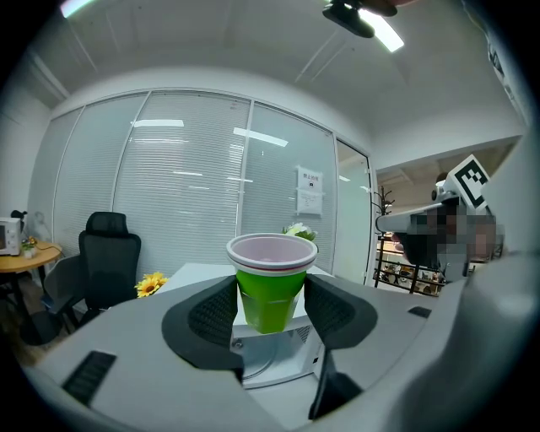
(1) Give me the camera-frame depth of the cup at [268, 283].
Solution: Approx. 7.0cm.
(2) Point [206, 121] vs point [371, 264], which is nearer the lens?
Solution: Point [206, 121].
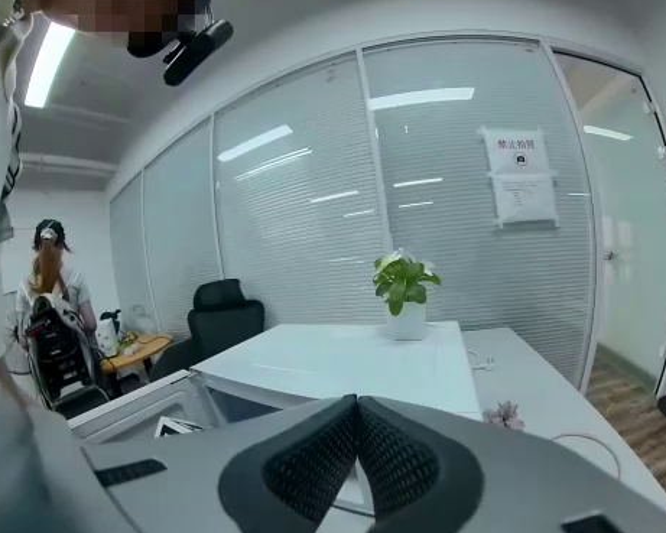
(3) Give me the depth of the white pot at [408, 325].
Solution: Approx. 32.3cm.
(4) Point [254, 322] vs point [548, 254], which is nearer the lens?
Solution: Point [548, 254].
